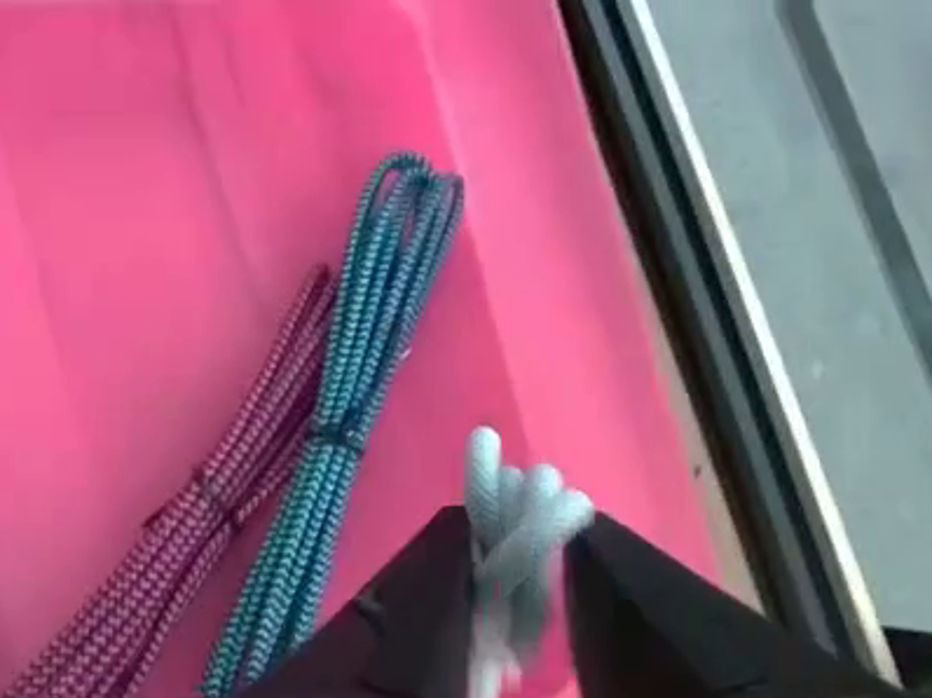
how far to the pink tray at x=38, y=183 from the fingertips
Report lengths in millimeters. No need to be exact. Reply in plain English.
Straight-line range from the fingertips to the pink tray: 184 mm.
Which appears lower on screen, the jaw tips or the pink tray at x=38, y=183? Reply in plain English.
In the image, the jaw tips appear lower than the pink tray at x=38, y=183.
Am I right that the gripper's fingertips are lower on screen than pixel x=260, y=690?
No.
